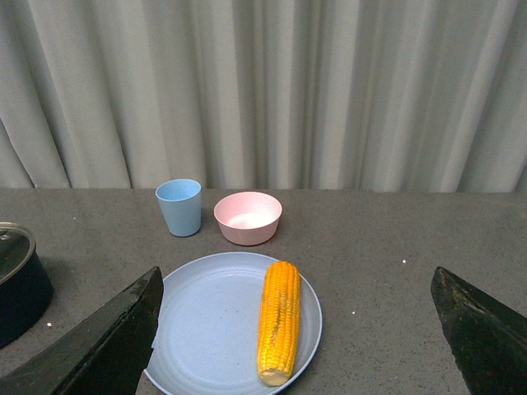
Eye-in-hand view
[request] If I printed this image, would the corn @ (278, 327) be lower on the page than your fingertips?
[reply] yes
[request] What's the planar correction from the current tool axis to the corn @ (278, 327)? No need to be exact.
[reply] 0.01 meters to the right; 0.23 meters down
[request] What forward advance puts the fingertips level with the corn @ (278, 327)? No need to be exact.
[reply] 0.17 meters
